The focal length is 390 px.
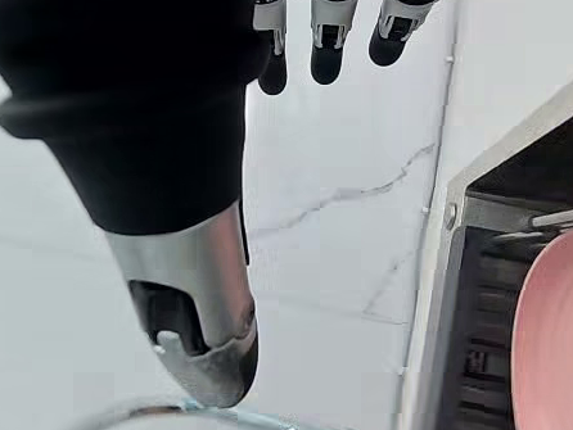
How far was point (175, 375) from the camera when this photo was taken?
7.5 centimetres

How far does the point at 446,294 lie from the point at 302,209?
25.2 cm

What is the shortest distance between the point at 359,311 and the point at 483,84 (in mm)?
333

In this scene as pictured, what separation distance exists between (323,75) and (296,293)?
0.37 meters

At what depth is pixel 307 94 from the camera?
0.58 metres

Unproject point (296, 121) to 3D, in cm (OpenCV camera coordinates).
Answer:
(1.4, -13.9, 57.3)

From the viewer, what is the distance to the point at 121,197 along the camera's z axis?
55 millimetres

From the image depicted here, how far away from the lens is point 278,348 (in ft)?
1.70

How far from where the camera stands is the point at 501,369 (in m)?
0.32

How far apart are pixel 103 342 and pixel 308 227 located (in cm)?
31.5

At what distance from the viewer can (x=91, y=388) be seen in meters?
0.50

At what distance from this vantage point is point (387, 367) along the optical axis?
501mm

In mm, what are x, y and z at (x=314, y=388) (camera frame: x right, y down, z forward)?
(35, 221, 505)

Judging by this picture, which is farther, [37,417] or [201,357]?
[37,417]

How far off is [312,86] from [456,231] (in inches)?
13.34

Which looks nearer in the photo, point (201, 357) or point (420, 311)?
point (201, 357)

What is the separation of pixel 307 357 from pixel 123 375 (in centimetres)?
23.9

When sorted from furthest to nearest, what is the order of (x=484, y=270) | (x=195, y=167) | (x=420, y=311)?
(x=420, y=311)
(x=484, y=270)
(x=195, y=167)

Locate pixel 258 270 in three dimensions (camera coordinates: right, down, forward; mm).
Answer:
(-38, 76, 540)

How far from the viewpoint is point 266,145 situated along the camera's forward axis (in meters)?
0.57

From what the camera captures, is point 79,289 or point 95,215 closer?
point 95,215

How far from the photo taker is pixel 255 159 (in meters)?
0.57

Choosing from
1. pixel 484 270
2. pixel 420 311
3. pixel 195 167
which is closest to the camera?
pixel 195 167
